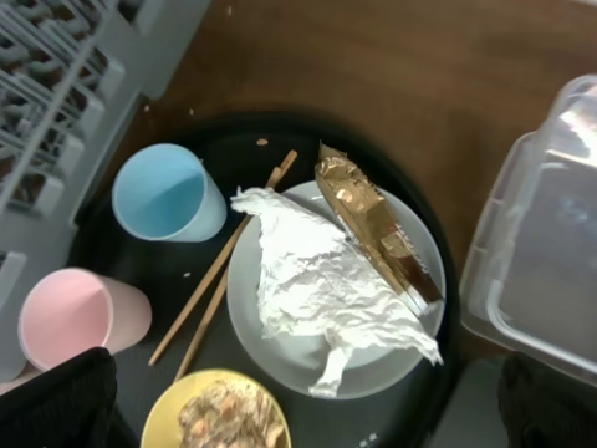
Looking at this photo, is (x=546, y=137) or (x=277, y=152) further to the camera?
(x=277, y=152)

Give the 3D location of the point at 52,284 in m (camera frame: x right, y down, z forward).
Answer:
(-0.188, 0.046, 0.310)

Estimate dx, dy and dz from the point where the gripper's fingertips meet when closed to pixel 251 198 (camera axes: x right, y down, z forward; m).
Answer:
(-0.042, -0.057, 0.257)

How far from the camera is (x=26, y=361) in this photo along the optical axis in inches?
15.64

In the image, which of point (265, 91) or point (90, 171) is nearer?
point (90, 171)

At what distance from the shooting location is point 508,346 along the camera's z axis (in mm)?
332

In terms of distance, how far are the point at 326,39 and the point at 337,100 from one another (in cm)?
7.2

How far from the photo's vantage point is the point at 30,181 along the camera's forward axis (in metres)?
0.34

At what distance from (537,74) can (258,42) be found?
0.28m

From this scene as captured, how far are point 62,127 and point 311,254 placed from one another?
0.24m

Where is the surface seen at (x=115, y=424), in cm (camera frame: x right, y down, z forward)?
(-16.6, 18.2, 36.6)

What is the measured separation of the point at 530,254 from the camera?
0.35m

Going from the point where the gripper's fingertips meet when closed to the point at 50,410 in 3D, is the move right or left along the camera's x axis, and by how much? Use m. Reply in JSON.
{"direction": "left", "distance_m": 0.046}

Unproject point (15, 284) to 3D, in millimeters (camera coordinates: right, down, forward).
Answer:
(-246, 53, 353)

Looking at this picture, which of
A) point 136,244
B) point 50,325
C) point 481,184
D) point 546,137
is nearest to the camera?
point 546,137

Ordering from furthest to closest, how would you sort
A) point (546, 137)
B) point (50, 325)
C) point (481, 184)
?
point (481, 184) > point (50, 325) > point (546, 137)

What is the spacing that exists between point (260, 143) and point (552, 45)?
11.86 inches

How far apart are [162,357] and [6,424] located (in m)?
0.34

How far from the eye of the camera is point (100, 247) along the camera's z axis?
0.40 m

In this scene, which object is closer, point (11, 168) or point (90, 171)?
point (11, 168)

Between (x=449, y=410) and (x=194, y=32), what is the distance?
451 millimetres

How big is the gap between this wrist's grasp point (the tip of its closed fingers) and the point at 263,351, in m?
0.27

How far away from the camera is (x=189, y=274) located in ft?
1.27

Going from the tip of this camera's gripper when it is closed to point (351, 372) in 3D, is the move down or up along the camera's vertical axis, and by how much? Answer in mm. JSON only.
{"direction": "down", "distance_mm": 92}

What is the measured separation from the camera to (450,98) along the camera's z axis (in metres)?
0.39

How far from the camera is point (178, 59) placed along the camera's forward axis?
0.43m

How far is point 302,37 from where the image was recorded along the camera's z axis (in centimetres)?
42.7
